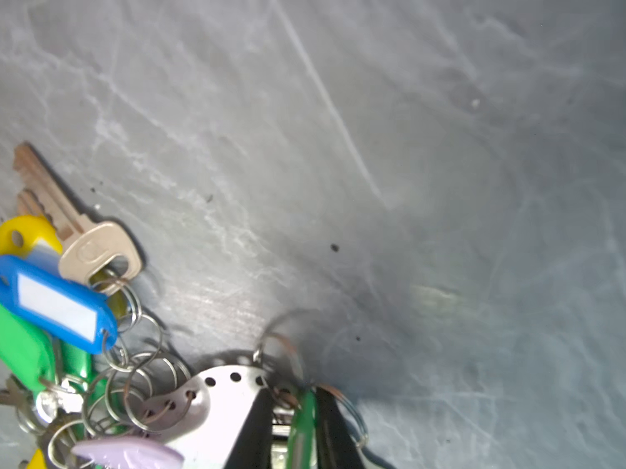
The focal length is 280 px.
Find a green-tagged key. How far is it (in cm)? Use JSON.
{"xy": [16, 340], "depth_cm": 10.0}
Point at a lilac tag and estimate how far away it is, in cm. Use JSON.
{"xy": [121, 453], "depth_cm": 9.5}
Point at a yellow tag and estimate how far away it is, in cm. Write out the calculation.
Pixel: (24, 231)
Endpoints: (25, 215), (29, 253)
Span in pixels = √((29 - 25)² + (253 - 215)²) = 38 px
Real span ≈ 1.2 cm
Depth = focal length · real span / span in pixels = 280 · 1.2 / 38 = 8.8 cm
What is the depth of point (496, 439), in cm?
9.5
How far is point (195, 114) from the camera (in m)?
0.081
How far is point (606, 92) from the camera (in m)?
0.066
